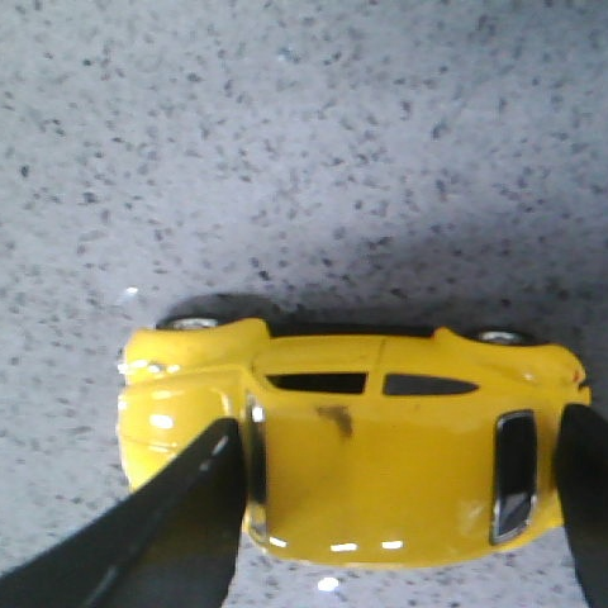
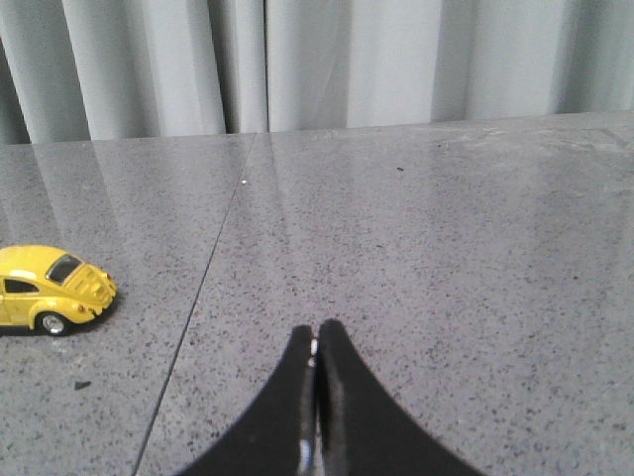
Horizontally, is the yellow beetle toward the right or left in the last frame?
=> left
